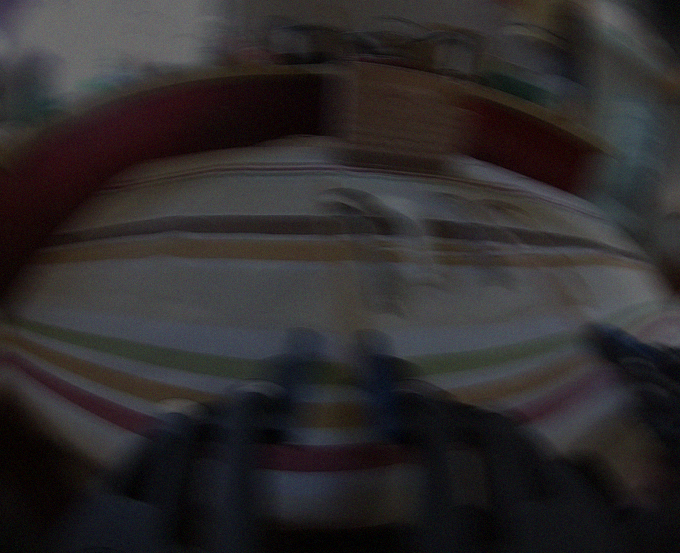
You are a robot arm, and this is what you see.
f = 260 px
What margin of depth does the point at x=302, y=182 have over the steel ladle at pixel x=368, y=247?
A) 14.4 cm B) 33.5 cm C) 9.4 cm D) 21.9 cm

C

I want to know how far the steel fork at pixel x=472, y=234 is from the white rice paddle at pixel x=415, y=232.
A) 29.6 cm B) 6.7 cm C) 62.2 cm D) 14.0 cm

B

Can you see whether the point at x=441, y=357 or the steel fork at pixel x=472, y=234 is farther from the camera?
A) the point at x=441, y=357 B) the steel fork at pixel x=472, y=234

B

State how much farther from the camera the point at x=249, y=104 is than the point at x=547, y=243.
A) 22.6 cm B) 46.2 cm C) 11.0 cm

B

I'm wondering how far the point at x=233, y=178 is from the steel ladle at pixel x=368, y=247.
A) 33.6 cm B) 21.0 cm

B

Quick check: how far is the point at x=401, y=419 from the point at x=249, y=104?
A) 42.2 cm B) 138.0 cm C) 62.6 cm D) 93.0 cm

D

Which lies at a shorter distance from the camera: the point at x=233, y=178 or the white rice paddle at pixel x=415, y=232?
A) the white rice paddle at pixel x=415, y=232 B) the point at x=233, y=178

A

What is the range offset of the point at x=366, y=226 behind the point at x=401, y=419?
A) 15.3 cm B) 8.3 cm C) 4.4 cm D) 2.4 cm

A

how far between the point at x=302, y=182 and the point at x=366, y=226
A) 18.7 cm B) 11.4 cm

B

